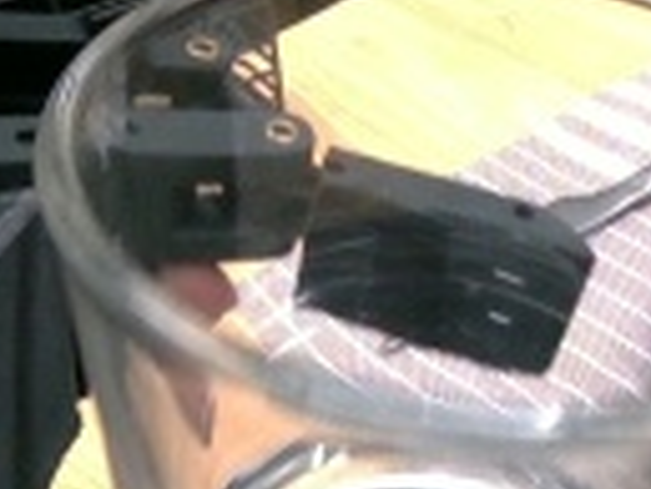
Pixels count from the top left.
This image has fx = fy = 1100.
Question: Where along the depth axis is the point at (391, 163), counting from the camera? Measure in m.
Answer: 0.123 meters

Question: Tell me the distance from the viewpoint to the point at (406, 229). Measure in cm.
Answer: 12.9 centimeters

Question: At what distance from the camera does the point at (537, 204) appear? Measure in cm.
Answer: 12.3 centimeters

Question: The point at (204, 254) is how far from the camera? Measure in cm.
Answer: 11.9 centimeters

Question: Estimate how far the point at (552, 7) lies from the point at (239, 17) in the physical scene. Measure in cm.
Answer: 3.1 centimeters

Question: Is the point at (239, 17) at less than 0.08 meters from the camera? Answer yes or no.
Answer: no

